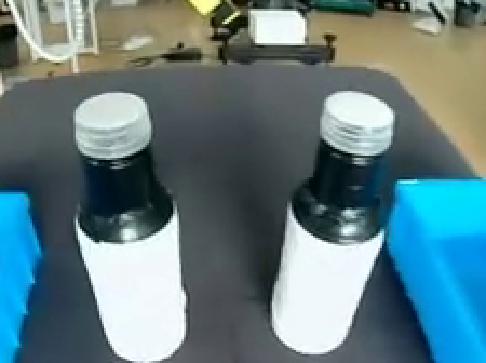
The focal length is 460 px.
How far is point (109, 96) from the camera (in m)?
0.233
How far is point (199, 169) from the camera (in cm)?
52.6
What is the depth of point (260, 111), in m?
0.631
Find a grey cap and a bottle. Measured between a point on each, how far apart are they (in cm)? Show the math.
Grey cap: pixel (111, 122), depth ≈ 21.7 cm
Bottle: pixel (333, 240), depth ≈ 26.8 cm
Difference across the image ≈ 13.5 cm
Depth difference = 26.8 - 21.7 = 5.1 cm
Straight-line distance = √(difference across the image² + depth difference²) = √(13.5² + 5.1²) = 14.4 cm
